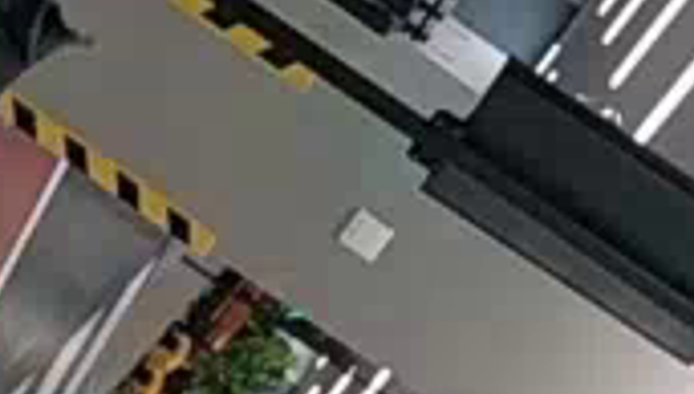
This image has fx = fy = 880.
**Estimate how far point <241, 375> lies from point <237, 172> in the physical scene. Use metres. A rough figure will do.**
6.0

**Check the photo: how much farther is point <241, 375> than point <594, 140> (metres)? A rough figure will do.**
6.6

**Need depth of point <647, 38> from the camera. Use metres. A rough figure will do.**
7.3

**Point <594, 140> to point <180, 34>, how far (metres)? A rough figure will do.**
1.2

**Find the real distance, not the image one, between point <379, 363> and point <602, 123>. Use metres. A rough figure will do.**
1.2

**How far is point <602, 123> from me, looking through this camera (metres)? A rough figure will do.**
1.7

